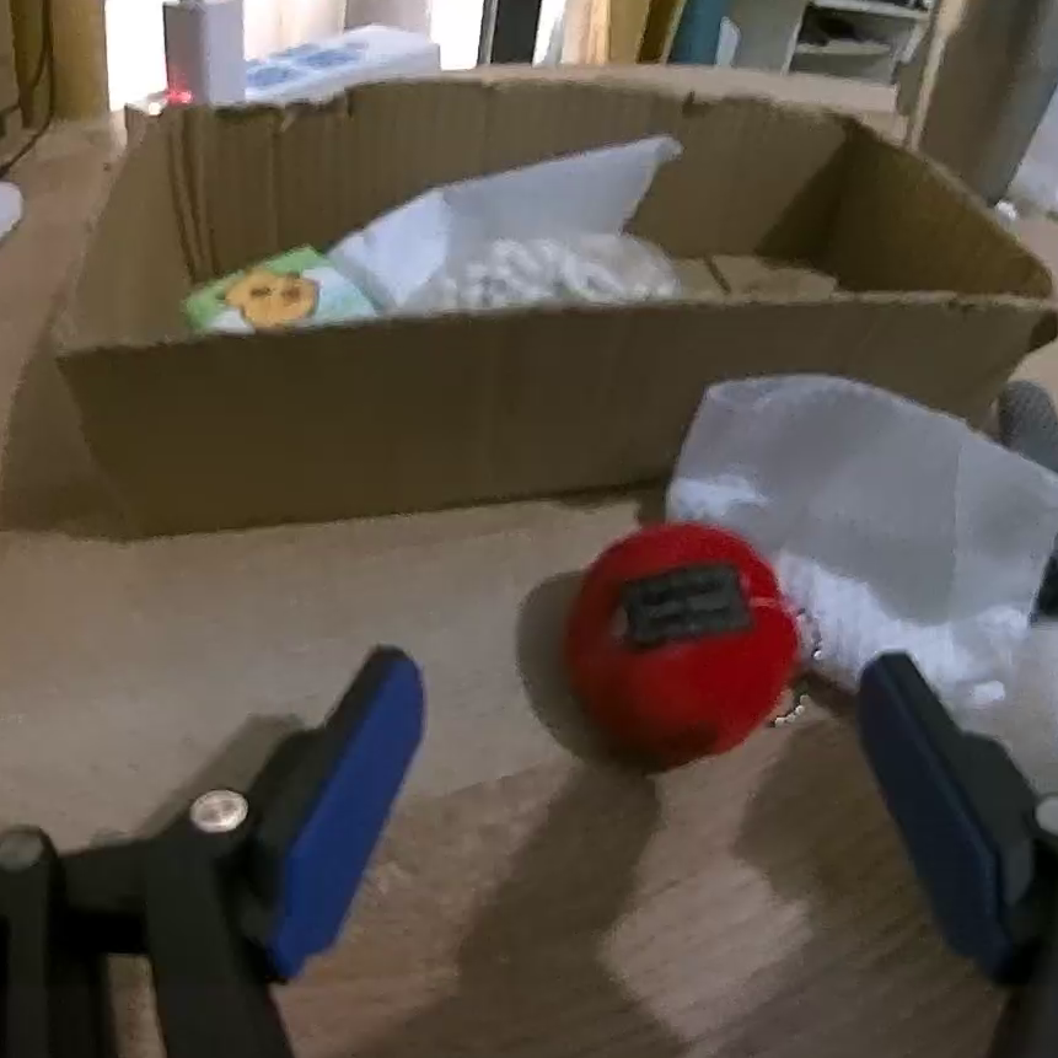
Operator: Counting pixel rows from the top of the image, which of the red plush ball at (x=683, y=650) or the steel tumbler at (x=1003, y=46) has the higher row index?
Robot: The red plush ball.
Operator: To check whether a tray fits between them, you run a ruler from the steel tumbler at (x=1003, y=46) toward the red plush ball at (x=683, y=650). Which way in the picture does it point, right or left?
Robot: Left.
Operator: After a left-right flip of the image, is the steel tumbler at (x=1003, y=46) to the left or right of the red plush ball at (x=683, y=650)?
Robot: Left.
Operator: Comparing the cardboard box at (x=517, y=402) with the red plush ball at (x=683, y=650), is it an error to call the cardboard box at (x=517, y=402) the larger one?
Robot: No.
Operator: In a depth map where nearer surfaces are rendered brighter, which of the steel tumbler at (x=1003, y=46) or the red plush ball at (x=683, y=650) would appear brighter?
Robot: The red plush ball.
